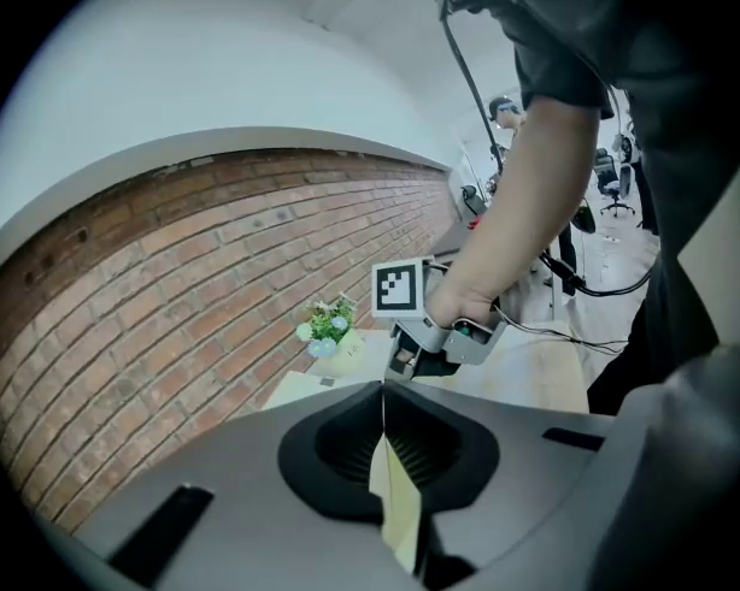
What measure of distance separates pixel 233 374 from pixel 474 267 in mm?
539

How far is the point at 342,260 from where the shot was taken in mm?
678

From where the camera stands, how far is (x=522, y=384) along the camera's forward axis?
202 mm

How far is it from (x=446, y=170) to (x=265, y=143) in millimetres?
2353

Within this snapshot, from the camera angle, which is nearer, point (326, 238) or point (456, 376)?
point (456, 376)

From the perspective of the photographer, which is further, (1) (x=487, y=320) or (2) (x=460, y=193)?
(2) (x=460, y=193)

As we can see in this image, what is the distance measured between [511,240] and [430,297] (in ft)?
0.35

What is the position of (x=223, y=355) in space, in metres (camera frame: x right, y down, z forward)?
(-0.355, 0.146, 0.364)

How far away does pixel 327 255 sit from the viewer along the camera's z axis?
630 mm

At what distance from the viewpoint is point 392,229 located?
95.6 cm

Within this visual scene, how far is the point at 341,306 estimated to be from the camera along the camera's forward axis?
0.47m

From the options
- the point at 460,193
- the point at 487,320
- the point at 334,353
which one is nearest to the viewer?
the point at 487,320

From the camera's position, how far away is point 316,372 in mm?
496

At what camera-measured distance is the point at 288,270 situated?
52.2 centimetres

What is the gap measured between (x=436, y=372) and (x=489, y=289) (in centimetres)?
14.0

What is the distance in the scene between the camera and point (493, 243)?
0.16 meters

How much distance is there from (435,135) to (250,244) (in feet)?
7.95

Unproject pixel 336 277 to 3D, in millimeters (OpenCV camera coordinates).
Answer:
(-119, -65, 647)

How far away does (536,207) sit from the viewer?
12.5 centimetres

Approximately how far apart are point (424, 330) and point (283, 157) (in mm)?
740

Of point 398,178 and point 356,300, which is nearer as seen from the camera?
point 356,300

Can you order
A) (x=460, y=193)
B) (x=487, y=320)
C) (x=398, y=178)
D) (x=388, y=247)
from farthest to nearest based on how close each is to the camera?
(x=460, y=193), (x=398, y=178), (x=388, y=247), (x=487, y=320)

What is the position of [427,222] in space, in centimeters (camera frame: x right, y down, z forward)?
(44.8, -58.1, 133.4)
